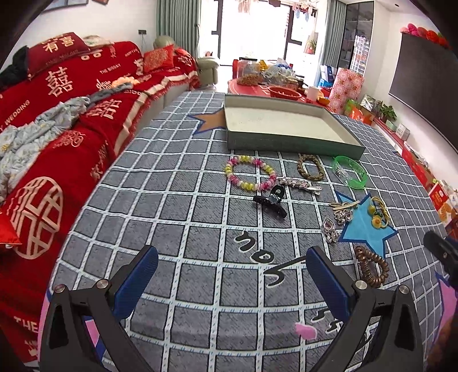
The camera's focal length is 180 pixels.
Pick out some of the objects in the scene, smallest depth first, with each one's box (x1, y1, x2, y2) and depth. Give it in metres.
1. silver hair clip: [323, 217, 339, 244], 0.181 m
2. yellow hair tie: [368, 197, 390, 229], 0.191 m
3. silver hair clip: [334, 209, 354, 225], 0.198 m
4. black hair claw clip: [253, 185, 287, 218], 0.213 m
5. silver hair clip: [278, 177, 322, 196], 0.229 m
6. pink yellow beaded bracelet: [225, 155, 277, 191], 0.230 m
7. green plastic bracelet: [332, 156, 368, 189], 0.259 m
8. brown braided bracelet: [297, 155, 325, 181], 0.274 m
9. green shallow box: [225, 95, 365, 160], 0.352 m
10. red basket: [268, 86, 301, 101], 0.735 m
11. clear plastic jar: [285, 77, 299, 91], 0.999 m
12. clear plastic jar: [237, 58, 260, 79], 1.070 m

